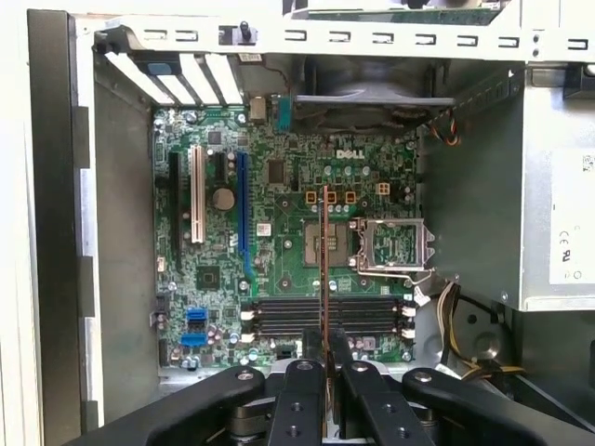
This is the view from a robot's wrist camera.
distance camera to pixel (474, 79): 24.5 centimetres
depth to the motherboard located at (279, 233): 34.5 centimetres
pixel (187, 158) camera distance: 33.6 centimetres
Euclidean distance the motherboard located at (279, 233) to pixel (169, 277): 11.0 centimetres
